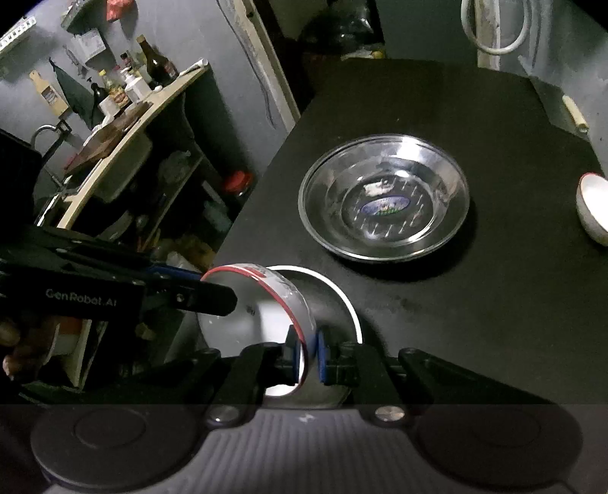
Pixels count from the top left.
the spot at 252,314 / the spot at 515,157 distance (cm): 34.5
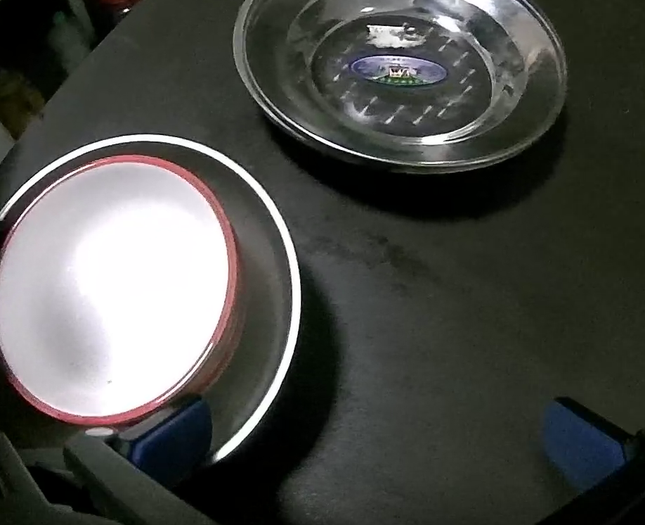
the spot at 107,150 / the spot at 617,106 distance (cm): 26.9
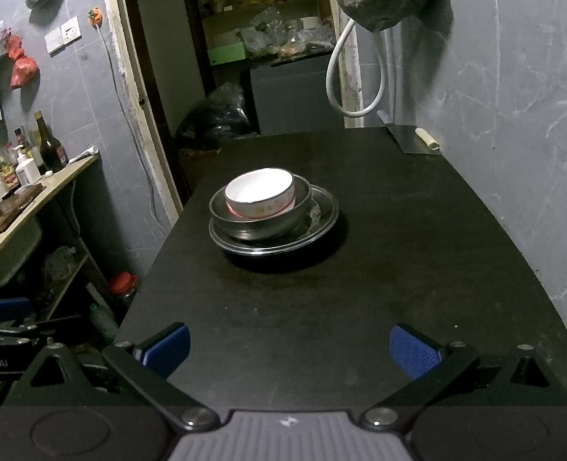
the spot at 448,26 / the spot at 103,326 distance (cm): 150.6
